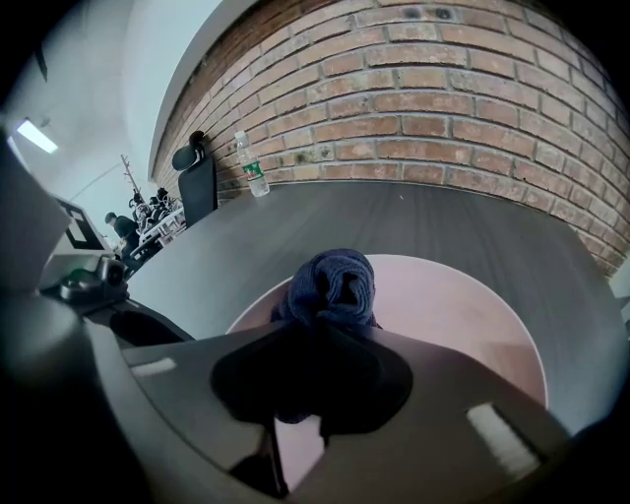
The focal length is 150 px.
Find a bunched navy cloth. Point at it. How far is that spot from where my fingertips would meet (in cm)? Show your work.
Where the fingertips would meet: pixel (305, 315), depth ≈ 10.7 cm
Bunched navy cloth: pixel (335, 280), depth ≈ 10.1 cm
Ahead = object depth − fingertip depth = 10.1 − 10.7 = -0.6 cm
Right of the fingertips ≈ 2.1 cm
Down from the fingertips ≈ -2.9 cm
Total distance = √(ahead² + right² + down²) = √((-0.6)² + 2.1² + (-2.9)²) = 3.6 cm
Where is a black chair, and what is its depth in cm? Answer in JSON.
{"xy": [196, 175], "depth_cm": 63.4}
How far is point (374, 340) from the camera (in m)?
0.067
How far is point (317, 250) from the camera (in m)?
0.218
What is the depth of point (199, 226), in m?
0.425
